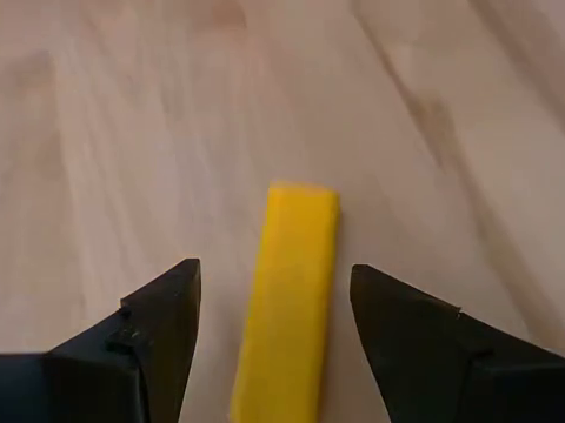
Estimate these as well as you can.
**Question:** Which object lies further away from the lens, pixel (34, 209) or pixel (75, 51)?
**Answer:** Pixel (75, 51) lies farther out.

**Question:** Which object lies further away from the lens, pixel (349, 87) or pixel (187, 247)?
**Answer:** Pixel (349, 87) lies farther out.

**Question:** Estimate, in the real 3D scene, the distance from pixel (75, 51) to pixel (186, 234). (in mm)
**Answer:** 117 mm or so.

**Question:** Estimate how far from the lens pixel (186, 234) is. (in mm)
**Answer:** It's 146 mm away.

